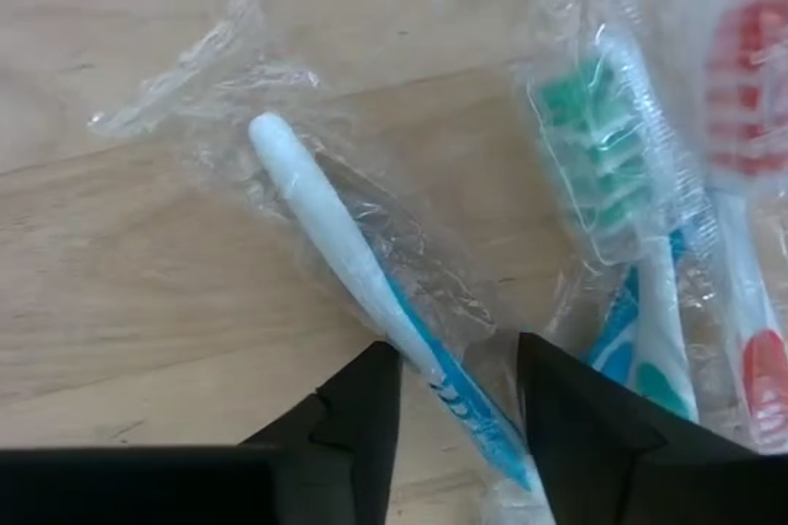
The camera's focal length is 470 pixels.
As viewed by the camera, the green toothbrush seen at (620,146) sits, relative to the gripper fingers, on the right.
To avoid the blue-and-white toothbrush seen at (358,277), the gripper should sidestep right.
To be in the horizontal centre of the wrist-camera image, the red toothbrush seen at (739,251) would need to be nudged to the left.
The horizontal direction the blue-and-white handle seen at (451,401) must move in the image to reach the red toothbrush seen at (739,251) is right.
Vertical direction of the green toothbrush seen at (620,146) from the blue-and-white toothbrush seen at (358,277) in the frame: up
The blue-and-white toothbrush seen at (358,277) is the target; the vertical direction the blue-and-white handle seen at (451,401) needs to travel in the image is up.
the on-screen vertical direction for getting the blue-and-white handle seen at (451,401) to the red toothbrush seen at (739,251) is up
